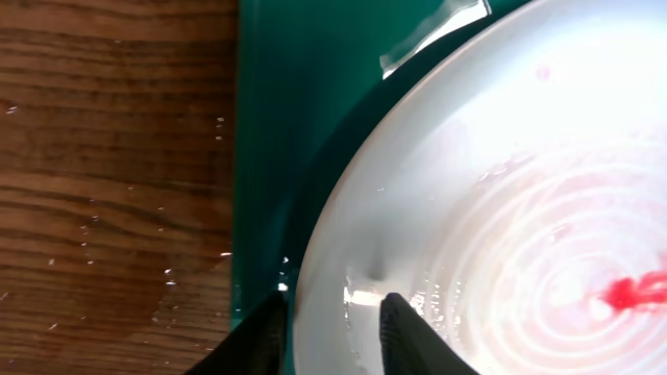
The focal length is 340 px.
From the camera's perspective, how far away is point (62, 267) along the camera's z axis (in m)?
0.11

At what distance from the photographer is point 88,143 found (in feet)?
0.32

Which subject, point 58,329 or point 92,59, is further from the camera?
point 58,329

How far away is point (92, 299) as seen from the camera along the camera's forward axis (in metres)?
0.11

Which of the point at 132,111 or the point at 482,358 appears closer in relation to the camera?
the point at 132,111

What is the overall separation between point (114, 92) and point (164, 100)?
1.4cm

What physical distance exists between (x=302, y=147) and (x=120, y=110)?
5.3 cm

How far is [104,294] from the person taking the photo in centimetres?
11.3

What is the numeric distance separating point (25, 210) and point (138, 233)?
0.04m

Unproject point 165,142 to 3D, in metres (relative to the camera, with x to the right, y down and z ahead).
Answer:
(-0.049, -0.014, 0.098)

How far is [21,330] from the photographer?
0.12m

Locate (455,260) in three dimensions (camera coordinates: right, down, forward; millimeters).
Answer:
(39, 23, 107)

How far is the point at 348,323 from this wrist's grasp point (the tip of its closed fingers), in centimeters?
2.1

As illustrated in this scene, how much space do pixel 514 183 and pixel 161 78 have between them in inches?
4.15

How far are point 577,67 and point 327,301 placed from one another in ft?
0.32

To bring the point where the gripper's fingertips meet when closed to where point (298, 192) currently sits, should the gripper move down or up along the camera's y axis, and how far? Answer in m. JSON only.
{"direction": "up", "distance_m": 0.033}

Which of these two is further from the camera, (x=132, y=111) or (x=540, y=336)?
(x=540, y=336)

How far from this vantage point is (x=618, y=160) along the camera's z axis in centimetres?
9.7

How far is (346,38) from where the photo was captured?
0.09 m

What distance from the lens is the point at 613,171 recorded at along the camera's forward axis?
0.10 m

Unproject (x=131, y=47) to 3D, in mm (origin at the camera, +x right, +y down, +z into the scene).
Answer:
(-55, -38, 90)

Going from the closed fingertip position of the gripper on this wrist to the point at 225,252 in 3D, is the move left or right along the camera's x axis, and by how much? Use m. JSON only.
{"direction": "left", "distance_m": 0.034}

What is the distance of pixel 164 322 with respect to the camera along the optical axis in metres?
0.12

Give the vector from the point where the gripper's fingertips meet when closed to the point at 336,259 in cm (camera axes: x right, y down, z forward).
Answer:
(0.1, -1.2, 1.1)
